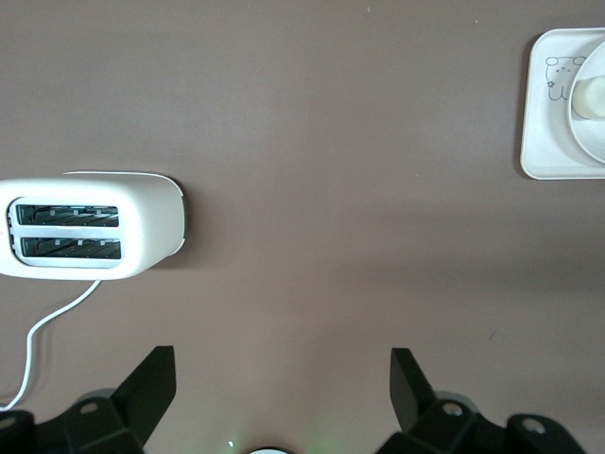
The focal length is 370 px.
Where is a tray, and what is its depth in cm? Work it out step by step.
Location: (551, 153)
Edge pixels: (562, 29), (562, 179)
Apparent span = 179 - 29 = 150 px
Actual span ≈ 22.4 cm
Distance from the camera = focal length × actual span / apparent span = 370 × 22.4 / 150 = 55.3 cm
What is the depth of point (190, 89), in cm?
56.9
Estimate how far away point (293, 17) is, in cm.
54.9
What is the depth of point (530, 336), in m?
0.639
